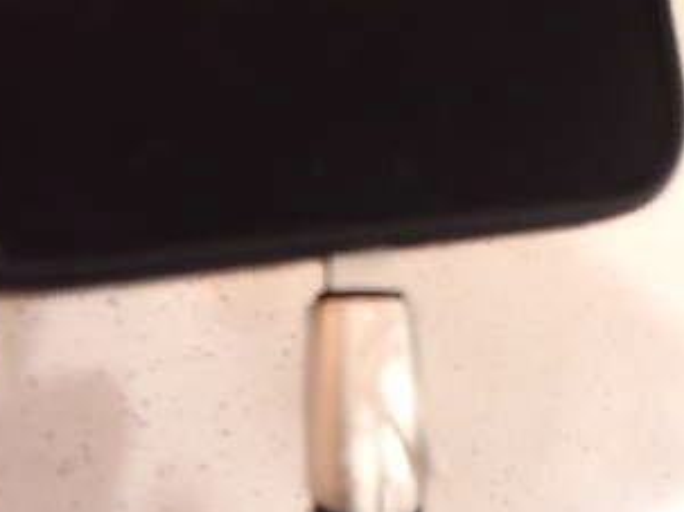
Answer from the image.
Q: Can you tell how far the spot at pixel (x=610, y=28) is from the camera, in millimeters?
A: 101 millimeters
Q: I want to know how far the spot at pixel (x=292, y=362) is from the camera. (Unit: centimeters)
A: 21.9 centimeters
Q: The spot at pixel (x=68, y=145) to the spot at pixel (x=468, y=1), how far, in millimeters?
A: 39 millimeters
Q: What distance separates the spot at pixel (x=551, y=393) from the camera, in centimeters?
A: 26.5 centimeters
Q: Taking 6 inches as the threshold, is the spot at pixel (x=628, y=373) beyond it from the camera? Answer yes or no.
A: yes
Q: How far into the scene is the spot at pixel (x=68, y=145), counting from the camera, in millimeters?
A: 82 millimeters
